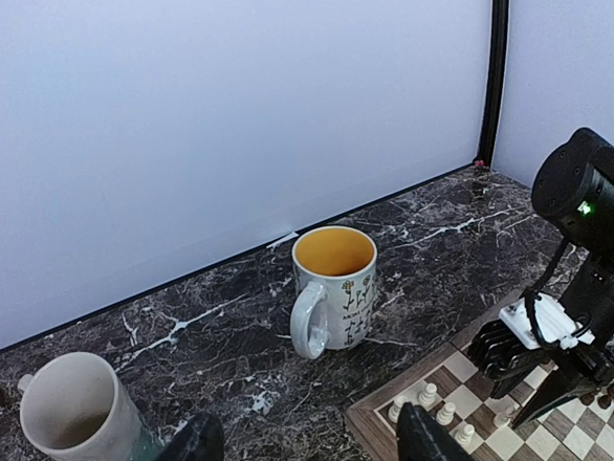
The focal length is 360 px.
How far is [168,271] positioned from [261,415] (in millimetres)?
286

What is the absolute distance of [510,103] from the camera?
0.747 metres

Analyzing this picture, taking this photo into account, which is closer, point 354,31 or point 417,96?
point 354,31

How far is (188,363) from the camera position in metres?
0.396

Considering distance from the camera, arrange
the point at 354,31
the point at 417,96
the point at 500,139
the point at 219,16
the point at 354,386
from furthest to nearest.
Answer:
the point at 500,139 > the point at 417,96 > the point at 354,31 > the point at 219,16 > the point at 354,386

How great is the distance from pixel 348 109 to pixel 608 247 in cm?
46.7

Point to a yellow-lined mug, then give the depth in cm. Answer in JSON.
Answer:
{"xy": [334, 287], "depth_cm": 33.9}

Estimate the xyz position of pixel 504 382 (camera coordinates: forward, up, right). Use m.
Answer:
(0.263, -0.132, 0.173)

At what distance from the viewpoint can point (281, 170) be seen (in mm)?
562

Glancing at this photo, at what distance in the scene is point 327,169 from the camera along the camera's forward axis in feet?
2.003

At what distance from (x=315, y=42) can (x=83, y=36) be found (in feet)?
1.062

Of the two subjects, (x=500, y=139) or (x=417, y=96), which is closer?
(x=417, y=96)

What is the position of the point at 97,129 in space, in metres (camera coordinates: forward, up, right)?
(0.382, 0.126, -0.258)

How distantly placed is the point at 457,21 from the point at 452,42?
0.049 meters

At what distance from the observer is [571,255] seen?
1.648 feet

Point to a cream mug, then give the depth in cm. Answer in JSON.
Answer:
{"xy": [71, 415], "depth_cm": 23.9}

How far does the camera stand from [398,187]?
0.735m

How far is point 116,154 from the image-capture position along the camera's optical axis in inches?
16.19

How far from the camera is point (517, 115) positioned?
29.37 inches
